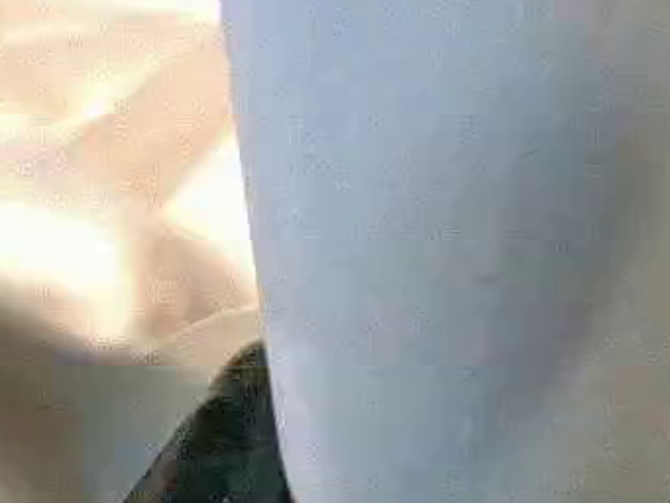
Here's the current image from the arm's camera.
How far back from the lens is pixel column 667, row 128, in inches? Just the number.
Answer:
1.8
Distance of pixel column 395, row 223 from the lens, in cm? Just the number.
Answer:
5.0
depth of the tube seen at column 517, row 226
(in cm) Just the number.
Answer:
4.8
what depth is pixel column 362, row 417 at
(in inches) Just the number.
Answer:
2.3
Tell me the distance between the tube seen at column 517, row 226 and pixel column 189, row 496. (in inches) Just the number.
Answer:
1.4
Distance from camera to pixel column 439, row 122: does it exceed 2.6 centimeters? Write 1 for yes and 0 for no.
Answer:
1
